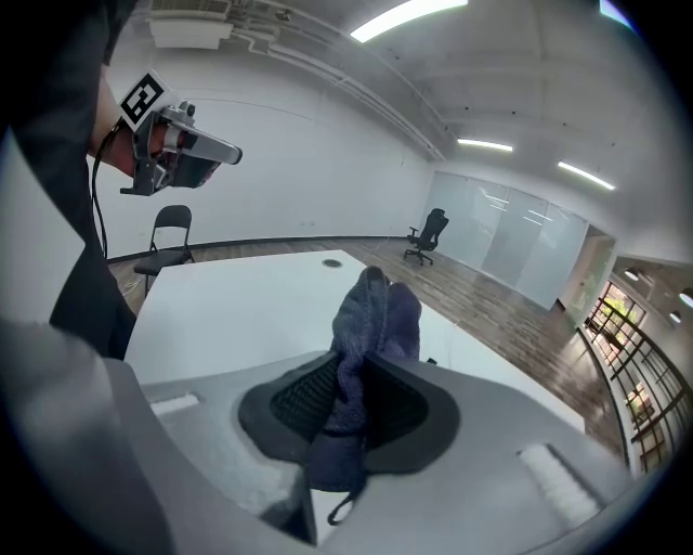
Prompt: Estimate depth: pixel <406, 178>.
Response: 3.49 m

Prompt: What's the camera depth reading for pixel <284, 149>?
Response: 1.93 m

Prompt: From where this photo was taken, how far away is pixel <382, 305>?
Response: 0.10 m

Prompt: Measure pixel <406, 178> to pixel <354, 254>, straight line.
Response: 2.46 m

Prompt: Estimate, in the real 3D scene, the distance from pixel <302, 240> to pixel <486, 276>.
Response: 4.10 m

